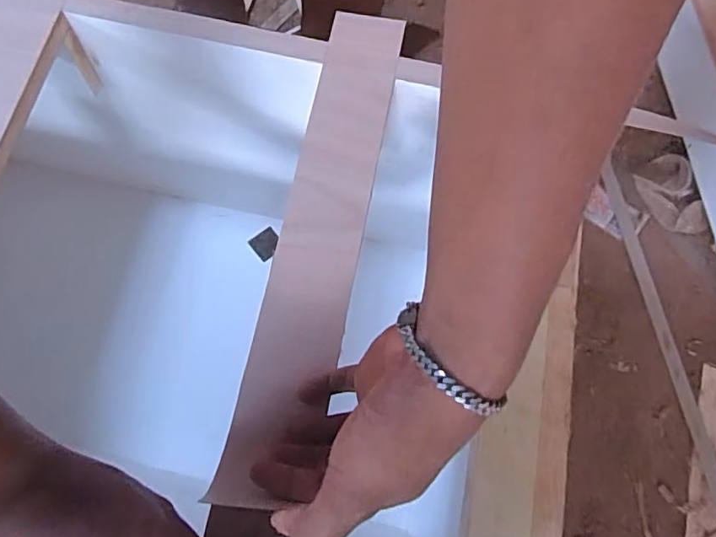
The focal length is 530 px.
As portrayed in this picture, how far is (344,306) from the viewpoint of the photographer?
0.381 meters

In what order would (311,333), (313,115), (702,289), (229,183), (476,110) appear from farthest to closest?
(702,289) → (229,183) → (313,115) → (311,333) → (476,110)

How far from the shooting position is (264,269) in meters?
0.785

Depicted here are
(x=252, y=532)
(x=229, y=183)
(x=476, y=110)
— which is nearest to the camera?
(x=476, y=110)

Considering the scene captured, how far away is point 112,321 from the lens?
0.679m

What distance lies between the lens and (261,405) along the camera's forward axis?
1.156 ft

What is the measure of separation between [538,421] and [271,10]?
0.913 meters

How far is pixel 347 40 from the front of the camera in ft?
1.463

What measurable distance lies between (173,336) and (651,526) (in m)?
0.672

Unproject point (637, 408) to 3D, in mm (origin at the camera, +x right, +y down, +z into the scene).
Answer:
(387, 195, 795)

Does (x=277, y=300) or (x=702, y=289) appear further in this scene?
(x=702, y=289)

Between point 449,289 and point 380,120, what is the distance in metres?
0.239

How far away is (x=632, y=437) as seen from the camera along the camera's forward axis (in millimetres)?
783

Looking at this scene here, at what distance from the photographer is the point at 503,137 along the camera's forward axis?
0.638 feet

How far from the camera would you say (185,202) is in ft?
2.456

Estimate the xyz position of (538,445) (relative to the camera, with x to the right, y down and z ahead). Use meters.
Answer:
(0.116, 0.115, 0.365)

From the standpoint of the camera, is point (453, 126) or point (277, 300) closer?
point (453, 126)

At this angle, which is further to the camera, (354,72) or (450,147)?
(354,72)

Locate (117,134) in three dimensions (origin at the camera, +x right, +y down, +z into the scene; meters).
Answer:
(-0.284, -0.158, 0.600)

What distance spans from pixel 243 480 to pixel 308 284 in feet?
0.450

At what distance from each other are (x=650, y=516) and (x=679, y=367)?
0.211 meters

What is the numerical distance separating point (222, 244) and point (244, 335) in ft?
0.448

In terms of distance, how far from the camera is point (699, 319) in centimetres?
83.3
